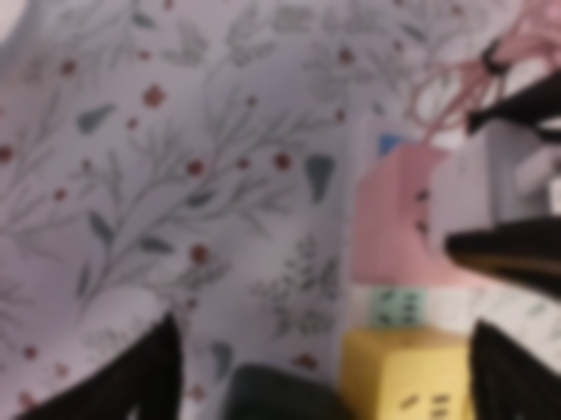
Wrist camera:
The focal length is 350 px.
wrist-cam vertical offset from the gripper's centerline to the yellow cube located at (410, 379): 3 cm down
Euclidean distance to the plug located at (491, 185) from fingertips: 7 cm
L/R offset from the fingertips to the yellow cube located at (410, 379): 3 cm right
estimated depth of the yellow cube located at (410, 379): 11 cm
